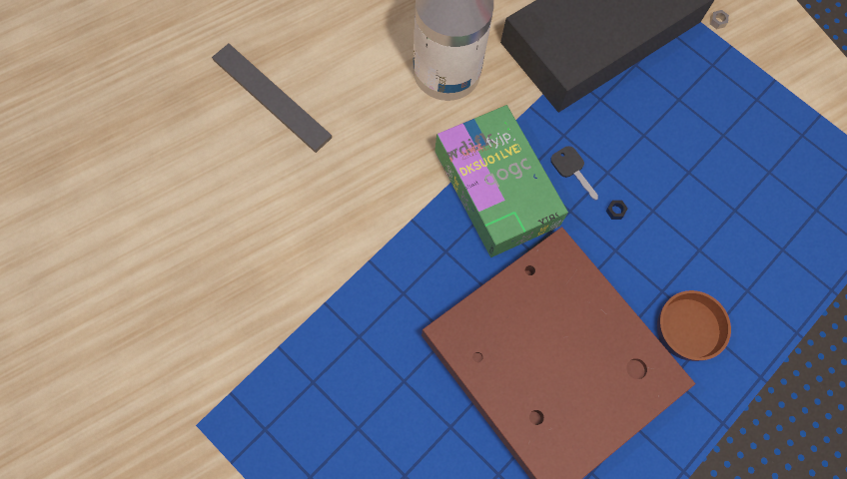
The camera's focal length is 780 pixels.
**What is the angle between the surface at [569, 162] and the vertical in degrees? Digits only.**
90

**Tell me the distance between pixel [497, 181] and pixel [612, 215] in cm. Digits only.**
11.5

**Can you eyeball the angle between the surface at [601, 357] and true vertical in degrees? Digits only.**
90

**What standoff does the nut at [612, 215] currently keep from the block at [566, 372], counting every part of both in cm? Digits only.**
5.2

